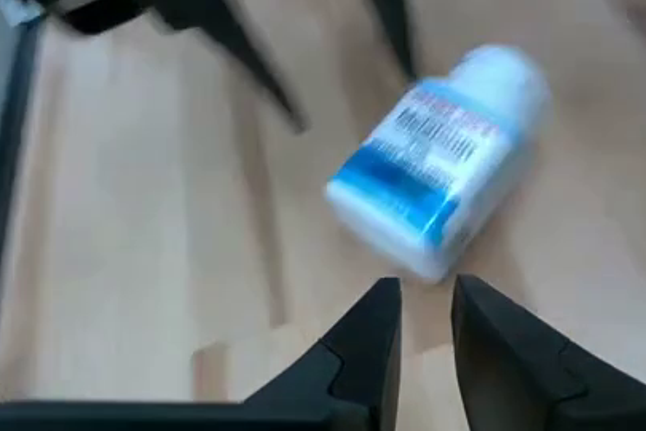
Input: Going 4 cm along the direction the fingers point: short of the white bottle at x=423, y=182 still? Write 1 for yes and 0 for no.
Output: 1
